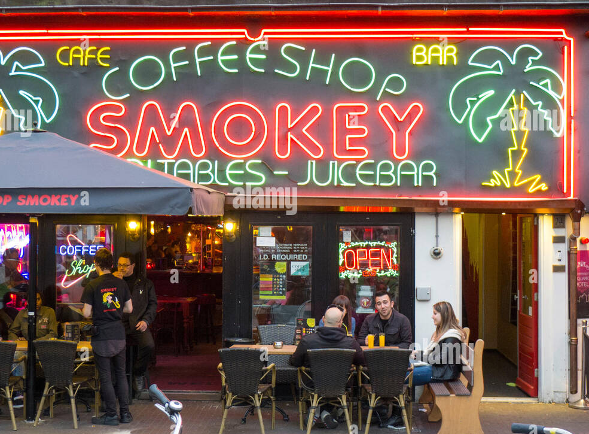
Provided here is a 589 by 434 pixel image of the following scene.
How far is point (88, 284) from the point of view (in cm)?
939

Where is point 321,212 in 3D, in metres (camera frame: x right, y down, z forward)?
(0.37, -0.07, 10.26)

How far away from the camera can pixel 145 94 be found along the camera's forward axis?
10.5m

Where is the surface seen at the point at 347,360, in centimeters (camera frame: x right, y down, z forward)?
(58, 158, 809)

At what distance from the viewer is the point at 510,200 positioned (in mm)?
10148

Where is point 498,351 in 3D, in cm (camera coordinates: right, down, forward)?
(395, 261, 1434)

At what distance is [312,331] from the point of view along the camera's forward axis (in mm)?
9436

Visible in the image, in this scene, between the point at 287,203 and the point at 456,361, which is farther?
the point at 287,203

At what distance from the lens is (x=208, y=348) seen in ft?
45.8

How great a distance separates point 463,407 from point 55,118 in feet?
22.4

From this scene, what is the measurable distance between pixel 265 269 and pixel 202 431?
264 cm

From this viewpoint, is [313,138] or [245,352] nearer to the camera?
[245,352]

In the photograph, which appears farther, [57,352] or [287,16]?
[287,16]

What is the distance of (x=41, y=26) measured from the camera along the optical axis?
10.5 m

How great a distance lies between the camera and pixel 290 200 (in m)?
10.2

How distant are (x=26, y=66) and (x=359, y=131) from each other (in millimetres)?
4930

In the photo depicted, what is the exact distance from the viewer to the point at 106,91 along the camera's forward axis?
10486 millimetres

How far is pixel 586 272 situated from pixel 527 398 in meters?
1.92

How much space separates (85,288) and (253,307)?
2.37m

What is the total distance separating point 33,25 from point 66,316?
425 cm

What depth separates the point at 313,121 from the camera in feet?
34.1
